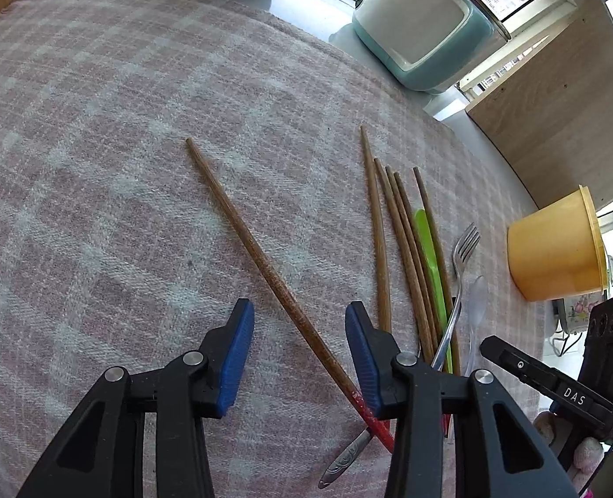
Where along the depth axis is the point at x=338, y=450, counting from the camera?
12.7 cm
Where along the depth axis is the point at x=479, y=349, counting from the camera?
21.1 cm
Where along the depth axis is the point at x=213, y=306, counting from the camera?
11.8 cm
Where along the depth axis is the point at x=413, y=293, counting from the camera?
17.6 cm
